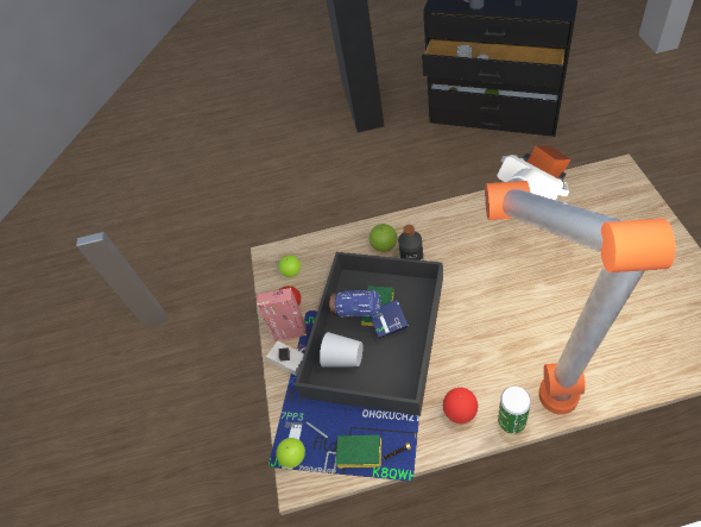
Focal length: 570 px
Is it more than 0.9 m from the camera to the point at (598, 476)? Yep.
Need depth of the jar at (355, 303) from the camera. Its depth is about 1.45 m.
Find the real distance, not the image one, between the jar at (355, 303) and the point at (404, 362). Looks like 0.19 m.
